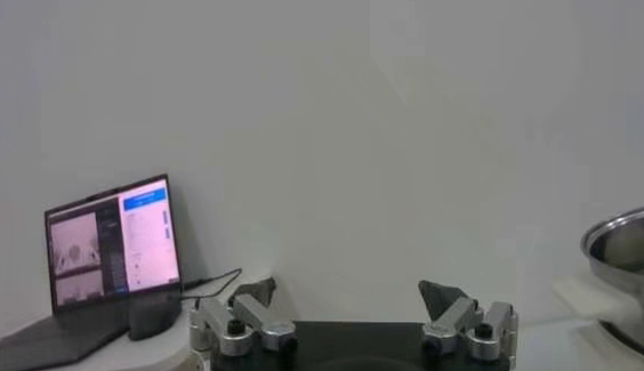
the surface at column 504, row 252 camera range (centimeters) = 65.5
range to the surface at column 244, row 219 (centimeters) = 78.9
est. distance the surface at column 516, row 156 to the surface at column 244, row 219 (centimeters) = 53.3
sensor-to-surface at column 530, row 282 distance (centimeters) = 64.7
measured depth of the surface at column 516, row 156 (centimeters) = 63.3
line length the surface at column 504, row 252 to the surface at column 254, row 117 (centimeters) = 53.8
depth at the surface at column 246, row 90 (centimeters) = 75.9
